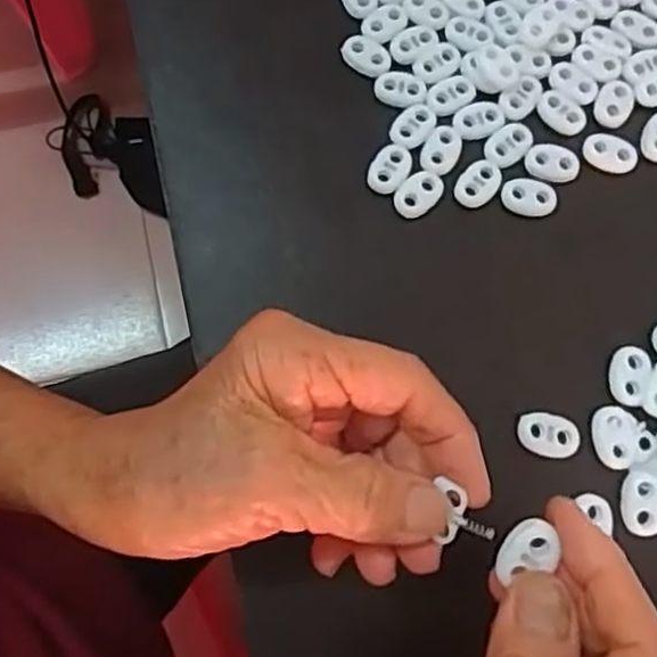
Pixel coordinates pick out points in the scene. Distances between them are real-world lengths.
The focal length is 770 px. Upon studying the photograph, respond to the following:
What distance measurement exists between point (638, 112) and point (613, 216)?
0.051 metres

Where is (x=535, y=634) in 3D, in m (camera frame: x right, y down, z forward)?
(0.057, 0.083, 0.231)

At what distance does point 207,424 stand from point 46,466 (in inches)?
2.46

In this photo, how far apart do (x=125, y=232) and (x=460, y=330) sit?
88.9 centimetres

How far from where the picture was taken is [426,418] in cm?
23.8

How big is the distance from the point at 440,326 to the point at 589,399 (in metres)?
0.062

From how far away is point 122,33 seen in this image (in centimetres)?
102.2

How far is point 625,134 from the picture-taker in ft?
1.077

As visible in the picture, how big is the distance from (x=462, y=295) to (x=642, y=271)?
0.075m

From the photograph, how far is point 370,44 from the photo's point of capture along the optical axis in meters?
0.325

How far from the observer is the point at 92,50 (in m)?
1.050

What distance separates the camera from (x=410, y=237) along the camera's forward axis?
0.317 m

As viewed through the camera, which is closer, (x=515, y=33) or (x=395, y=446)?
(x=395, y=446)

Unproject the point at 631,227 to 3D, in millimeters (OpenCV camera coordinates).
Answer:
(127, -43, 322)

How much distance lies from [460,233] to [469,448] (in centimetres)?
10.8

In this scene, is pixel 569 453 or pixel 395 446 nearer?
pixel 395 446

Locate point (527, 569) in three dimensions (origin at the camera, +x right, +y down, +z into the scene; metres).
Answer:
(0.058, 0.068, 0.240)

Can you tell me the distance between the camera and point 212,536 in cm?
22.8

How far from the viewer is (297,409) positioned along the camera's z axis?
228mm

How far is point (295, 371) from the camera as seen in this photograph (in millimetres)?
225
